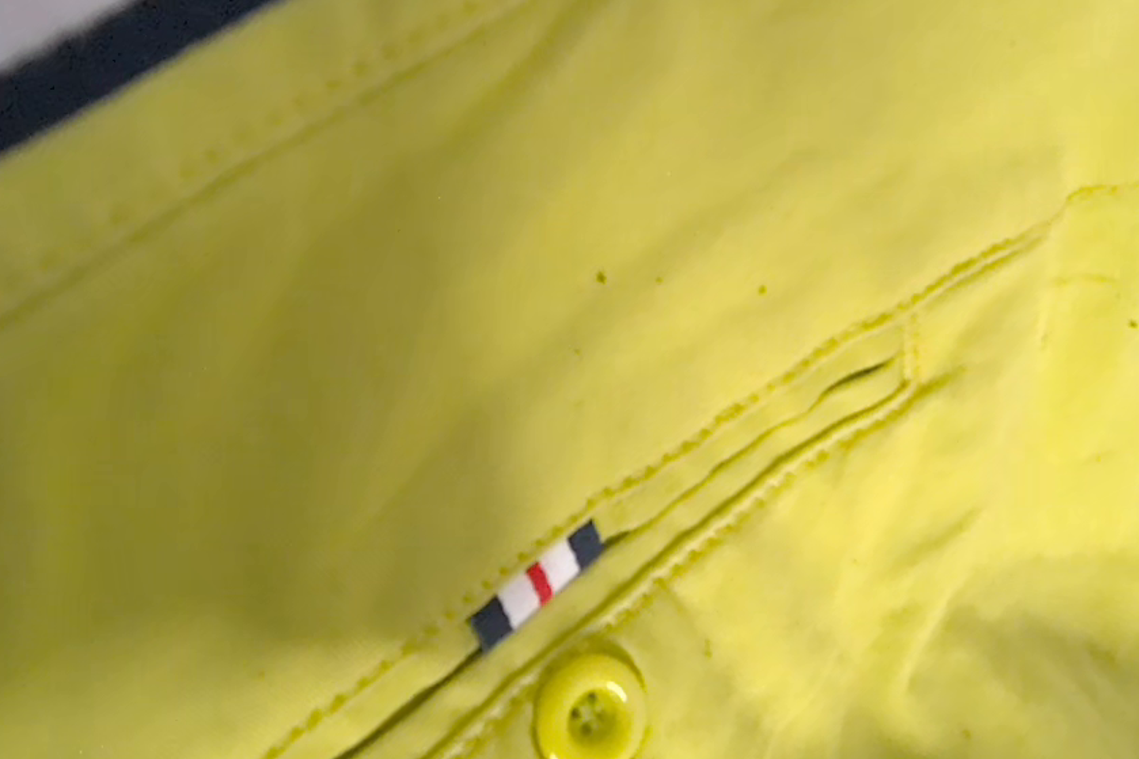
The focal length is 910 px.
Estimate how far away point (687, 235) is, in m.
0.10
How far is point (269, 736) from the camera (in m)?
0.09
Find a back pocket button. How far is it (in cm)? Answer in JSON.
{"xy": [591, 720], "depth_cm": 11.2}
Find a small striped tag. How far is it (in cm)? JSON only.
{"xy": [536, 584], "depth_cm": 10.5}
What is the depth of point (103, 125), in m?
0.07
